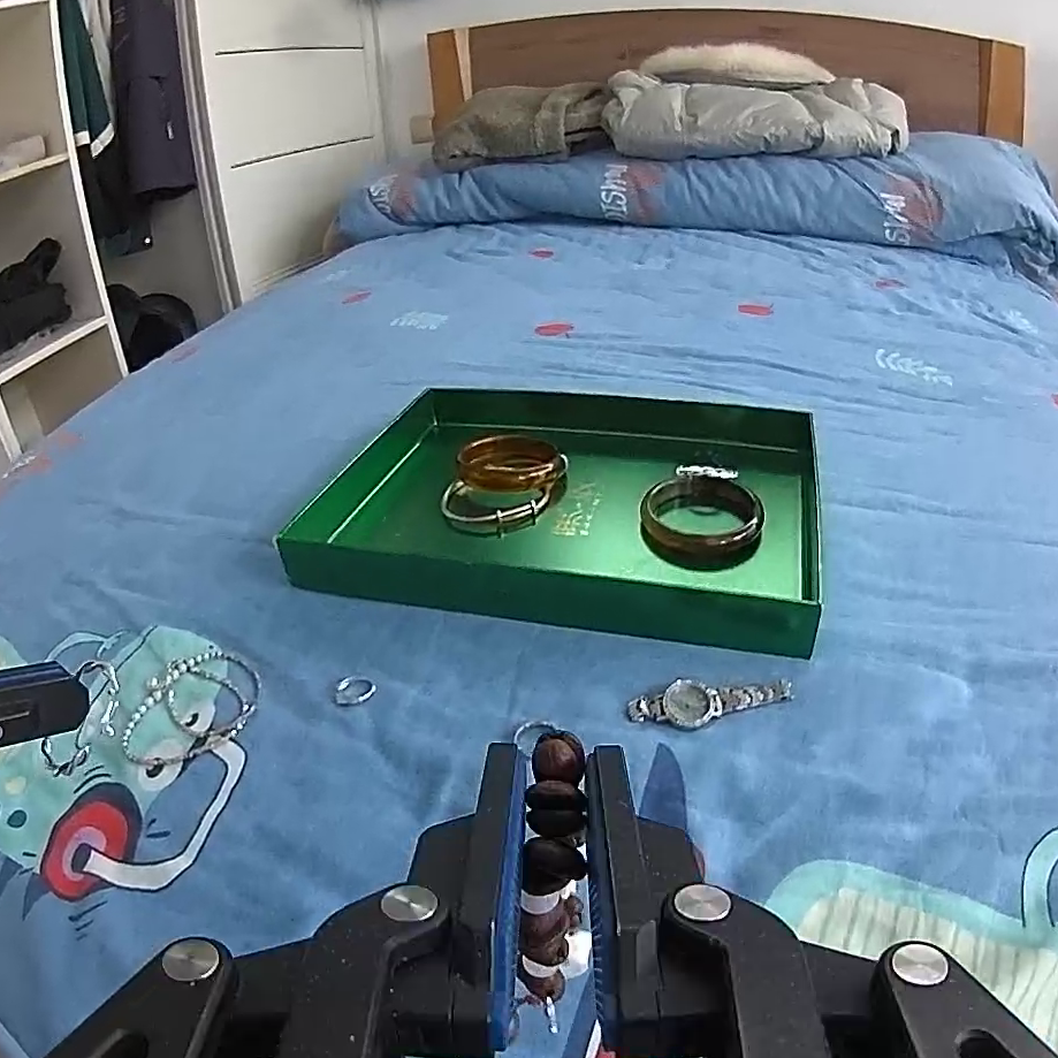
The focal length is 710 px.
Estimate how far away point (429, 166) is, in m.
1.342
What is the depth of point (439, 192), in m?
1.325
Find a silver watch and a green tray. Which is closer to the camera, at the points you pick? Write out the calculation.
Silver watch: at (687, 706), depth ≈ 31.0 cm
Green tray: at (610, 446), depth ≈ 51.1 cm
Compare the depths: 31.0 < 51.1
Closer to the camera: silver watch
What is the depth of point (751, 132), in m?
1.098
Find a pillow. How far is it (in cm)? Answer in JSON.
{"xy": [765, 66], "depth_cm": 114.2}
